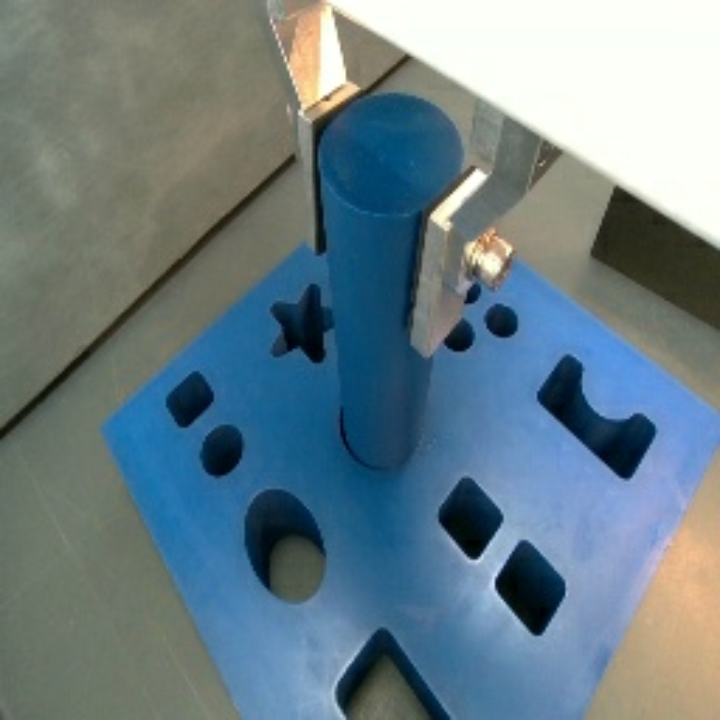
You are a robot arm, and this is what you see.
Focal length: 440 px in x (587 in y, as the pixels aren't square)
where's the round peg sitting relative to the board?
The peg is standing upright in a round hole in the board.
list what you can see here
A blue cylinder, metal gripper fingers with a bolt, a blue board with shaped cutouts, a grey surface and a dark block-like shape at the right.
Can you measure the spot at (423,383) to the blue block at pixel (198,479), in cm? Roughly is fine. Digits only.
12
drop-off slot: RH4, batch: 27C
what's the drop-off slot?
RH4
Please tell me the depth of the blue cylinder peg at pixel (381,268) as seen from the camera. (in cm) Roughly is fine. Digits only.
13
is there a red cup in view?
No, there's no red cup in view.
